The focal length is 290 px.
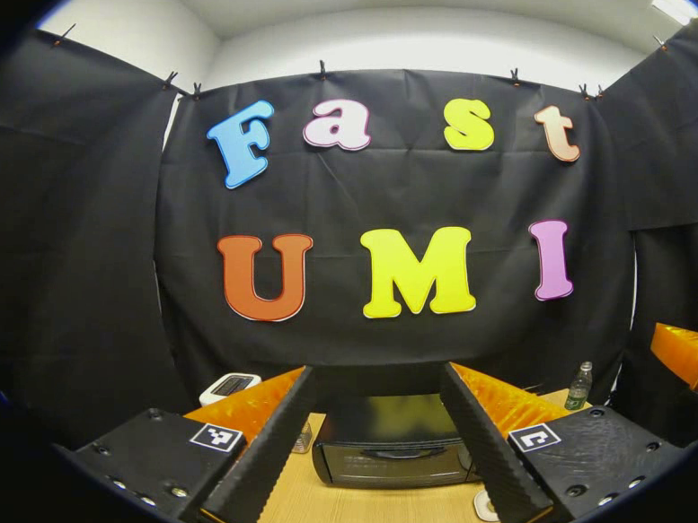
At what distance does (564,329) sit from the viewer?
0.70 m

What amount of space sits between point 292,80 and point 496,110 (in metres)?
0.73

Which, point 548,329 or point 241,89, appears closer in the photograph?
point 548,329

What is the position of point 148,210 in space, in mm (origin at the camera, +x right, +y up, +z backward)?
(-629, 164, -716)

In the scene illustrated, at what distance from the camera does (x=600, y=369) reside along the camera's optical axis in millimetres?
648

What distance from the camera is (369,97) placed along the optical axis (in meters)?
0.79

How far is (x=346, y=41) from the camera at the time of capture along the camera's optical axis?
0.83 metres

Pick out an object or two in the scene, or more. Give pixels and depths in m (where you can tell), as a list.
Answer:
- electric oven [392,452]: 0.348 m
- wooden table [369,521]
- small clear bottle [578,386]

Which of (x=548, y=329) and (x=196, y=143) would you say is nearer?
(x=548, y=329)

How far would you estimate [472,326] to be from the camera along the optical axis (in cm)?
73.5

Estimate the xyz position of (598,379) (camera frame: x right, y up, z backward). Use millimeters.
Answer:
(855, -509, -635)

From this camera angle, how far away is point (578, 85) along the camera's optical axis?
2.225 ft

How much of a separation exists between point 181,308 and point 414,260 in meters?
0.73

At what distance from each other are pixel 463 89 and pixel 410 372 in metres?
1.06

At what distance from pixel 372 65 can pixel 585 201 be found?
93.6 cm

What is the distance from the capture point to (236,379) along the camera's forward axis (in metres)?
0.66

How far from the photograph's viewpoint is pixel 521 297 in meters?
0.73
